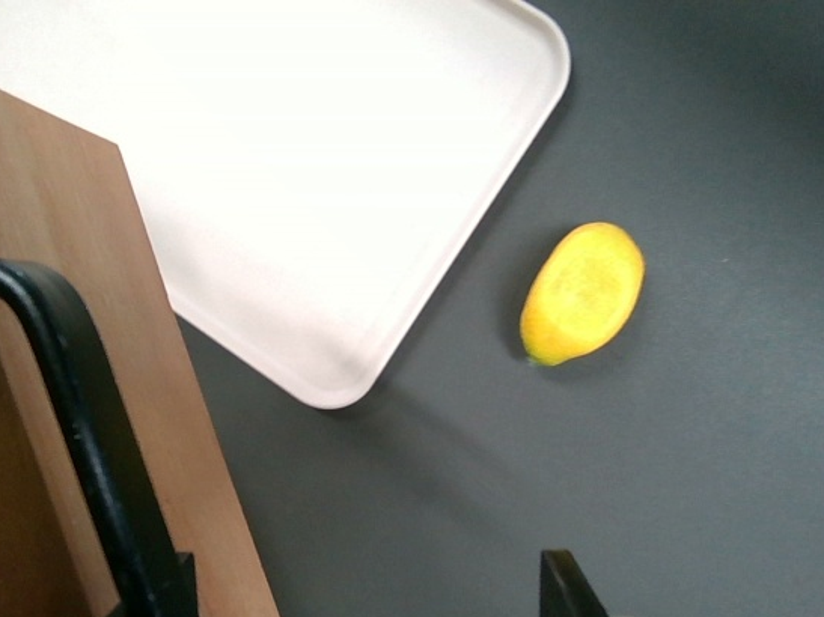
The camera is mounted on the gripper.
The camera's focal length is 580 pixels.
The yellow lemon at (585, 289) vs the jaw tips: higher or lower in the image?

Higher.

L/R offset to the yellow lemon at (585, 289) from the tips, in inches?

Right: 4.3 inches.

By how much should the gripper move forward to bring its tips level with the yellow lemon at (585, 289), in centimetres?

~16.7 centimetres.

